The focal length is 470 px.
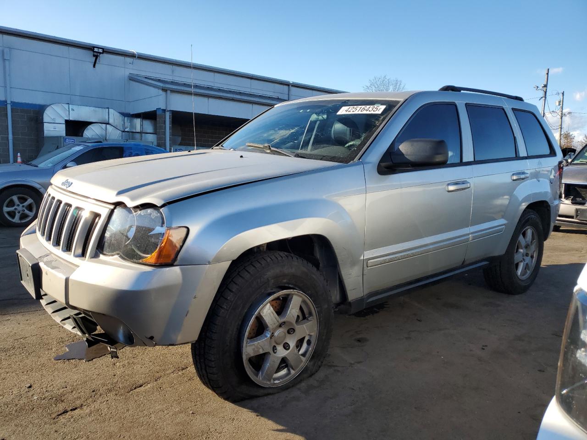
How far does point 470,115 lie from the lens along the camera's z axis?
399 centimetres

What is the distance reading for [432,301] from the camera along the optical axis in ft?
14.8

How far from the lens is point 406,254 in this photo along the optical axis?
10.7 ft

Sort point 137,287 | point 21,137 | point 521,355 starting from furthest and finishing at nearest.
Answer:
point 21,137
point 521,355
point 137,287

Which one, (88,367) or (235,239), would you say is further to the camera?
(88,367)

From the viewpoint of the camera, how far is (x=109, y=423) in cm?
244

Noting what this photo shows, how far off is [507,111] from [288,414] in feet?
11.6

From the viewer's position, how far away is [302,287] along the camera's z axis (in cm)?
269

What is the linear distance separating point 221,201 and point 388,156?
4.33ft

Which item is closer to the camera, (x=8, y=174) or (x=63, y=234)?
(x=63, y=234)

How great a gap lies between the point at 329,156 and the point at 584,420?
2.24 m

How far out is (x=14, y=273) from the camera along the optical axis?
497 centimetres

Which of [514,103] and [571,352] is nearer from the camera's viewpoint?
[571,352]

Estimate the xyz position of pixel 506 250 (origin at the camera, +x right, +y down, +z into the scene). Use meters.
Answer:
(2.01, 0.29, 4.43)

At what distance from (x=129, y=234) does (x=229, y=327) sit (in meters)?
0.68

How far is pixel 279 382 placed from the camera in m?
2.71

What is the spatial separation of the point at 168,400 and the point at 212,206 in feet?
3.92

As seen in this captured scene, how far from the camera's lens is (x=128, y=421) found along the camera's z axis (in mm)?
2453

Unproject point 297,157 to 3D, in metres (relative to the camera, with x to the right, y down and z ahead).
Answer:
(0.03, -0.43, 3.25)

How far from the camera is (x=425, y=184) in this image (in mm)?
3363

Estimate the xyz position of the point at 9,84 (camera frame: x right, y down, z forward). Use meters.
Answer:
(-10.81, -5.16, 17.84)

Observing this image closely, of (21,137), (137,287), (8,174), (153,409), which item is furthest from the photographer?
(21,137)

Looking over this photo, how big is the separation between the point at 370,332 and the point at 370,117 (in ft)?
5.52
